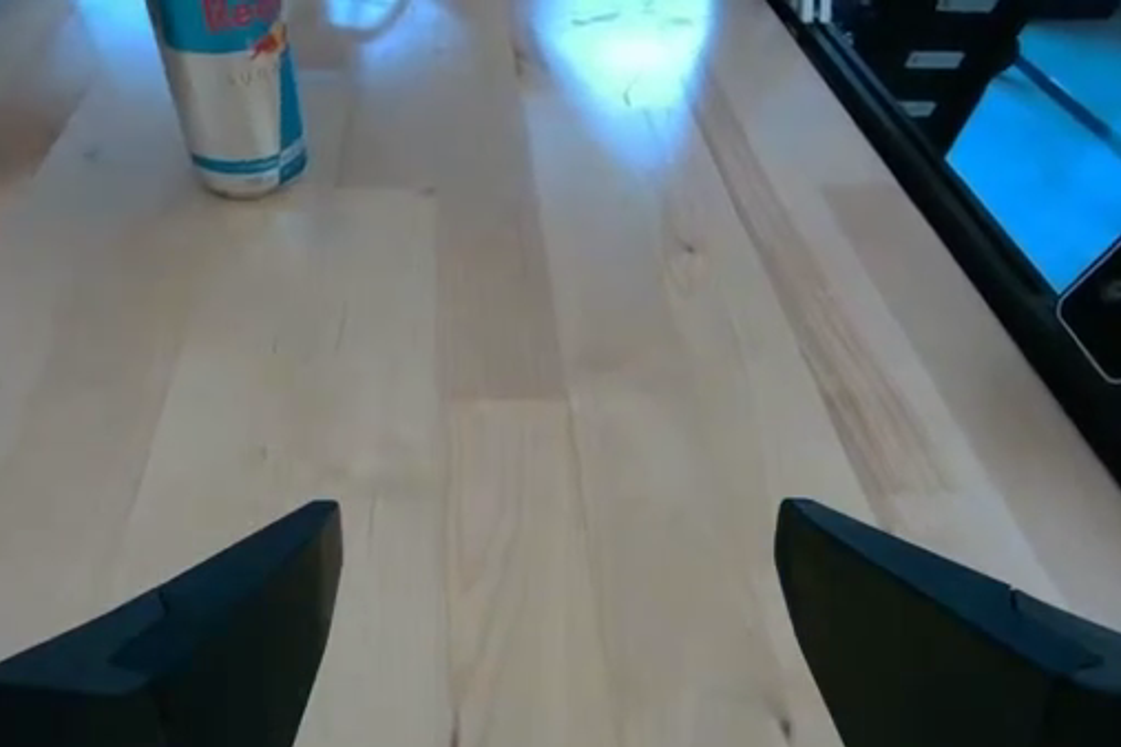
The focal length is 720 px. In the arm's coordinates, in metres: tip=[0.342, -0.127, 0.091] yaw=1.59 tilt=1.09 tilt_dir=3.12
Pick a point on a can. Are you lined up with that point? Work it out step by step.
Can: pixel (222, 36)
Where the gripper would land if lowered straight down: (497, 739)
Error right in the picture ≈ -0.109 m
Error up in the picture ≈ 0.231 m
Picture right, in the arm's axes = (cos(yaw), sin(yaw)) = (cos(1.59), sin(1.59)) = (-0.019, 1.000)
Picture up, in the arm's axes = (-sin(yaw), cos(yaw)) = (-1.000, -0.019)
Move = error right × picture right + error up × picture up = -0.109 × (-0.019, 1.000) + 0.231 × (-1.000, -0.019) = (-0.229, -0.113) m
Goal = tip + move = (0.342, -0.127) + (-0.229, -0.113) = (0.113, -0.240) m
Length of the move = √((-0.229)² + (-0.113)²) = 0.255 m
Lined up (within 0.02 m)? 0.255 ≥ 0.02, so no
